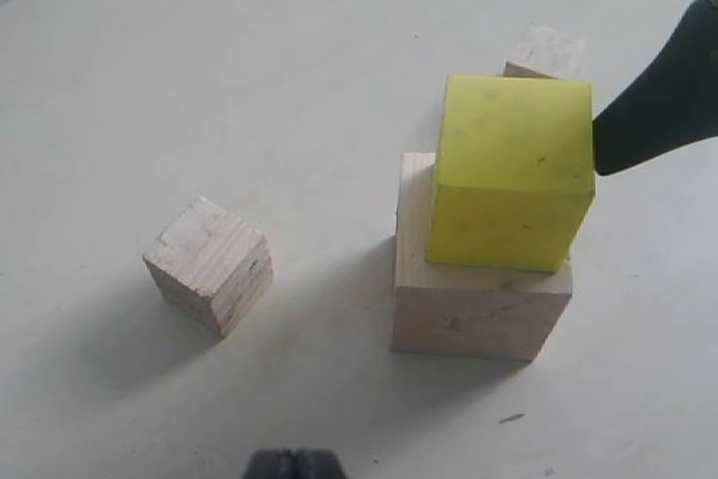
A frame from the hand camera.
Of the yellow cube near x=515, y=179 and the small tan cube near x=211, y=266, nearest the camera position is the yellow cube.
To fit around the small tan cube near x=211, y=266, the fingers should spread 6.5cm.
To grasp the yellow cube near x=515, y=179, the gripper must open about 6.0cm.
